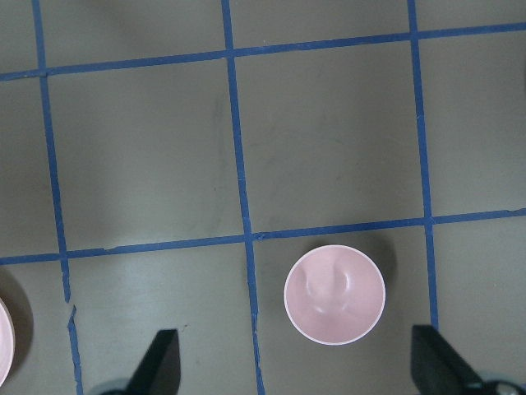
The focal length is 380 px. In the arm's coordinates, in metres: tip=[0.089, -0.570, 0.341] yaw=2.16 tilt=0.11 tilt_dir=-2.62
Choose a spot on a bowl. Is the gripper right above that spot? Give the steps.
Bowl: at (334, 287)
Where the gripper would land: (274, 245)
Error right in the image ≈ 0.076 m
Error up in the image ≈ -0.057 m
Image right, in the arm's axes = (cos(yaw), sin(yaw)) = (cos(2.16), sin(2.16)) = (-0.556, 0.831)
Image up, in the arm's axes = (-sin(yaw), cos(yaw)) = (-0.831, -0.556)
Move = error right × image right + error up × image up = 0.076 × (-0.556, 0.831) + (-0.057) × (-0.831, -0.556) = (0.005, 0.095) m
Target = tip + move = (0.089, -0.570) + (0.005, 0.095) = (0.094, -0.475) m
Distance to move = √(0.005² + 0.095²) = 0.095 m
Lined up (within 0.02 m)? 0.095 ≥ 0.02, so no
